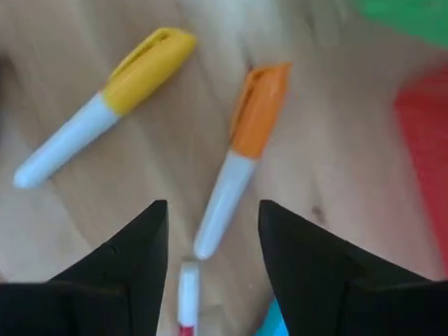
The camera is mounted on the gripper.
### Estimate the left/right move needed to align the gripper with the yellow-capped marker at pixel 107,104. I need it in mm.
left 38

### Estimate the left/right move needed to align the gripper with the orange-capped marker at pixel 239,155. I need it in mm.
right 12

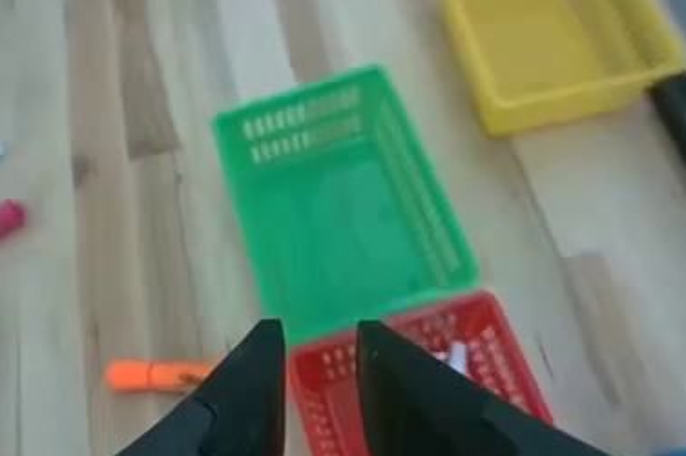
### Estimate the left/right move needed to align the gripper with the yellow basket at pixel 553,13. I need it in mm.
right 199

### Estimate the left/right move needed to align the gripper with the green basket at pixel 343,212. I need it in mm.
right 42

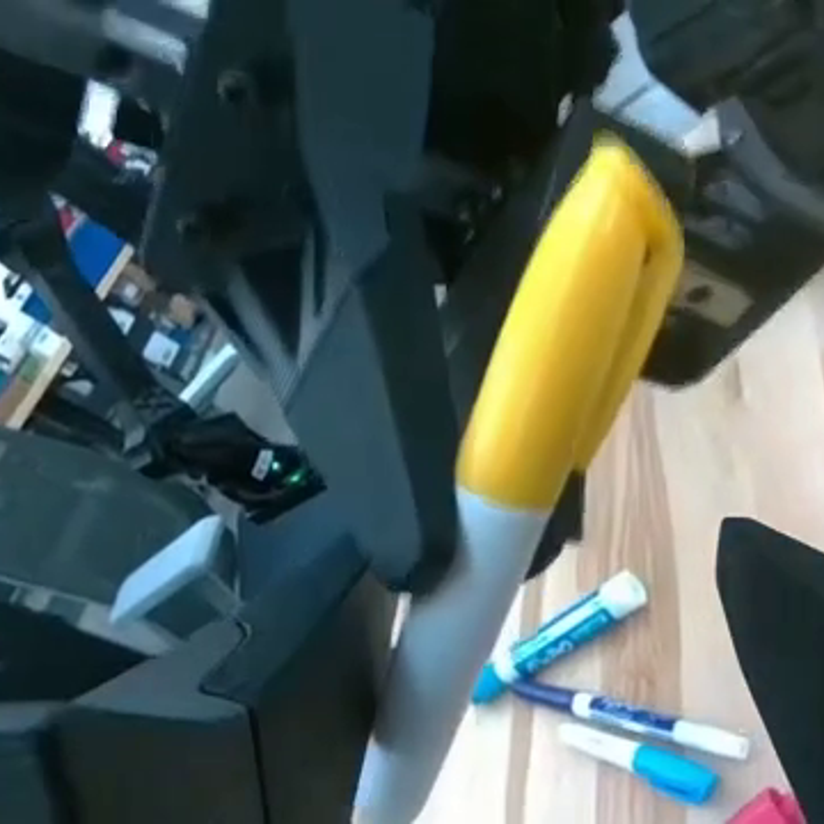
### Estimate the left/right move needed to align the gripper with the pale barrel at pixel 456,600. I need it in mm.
left 14

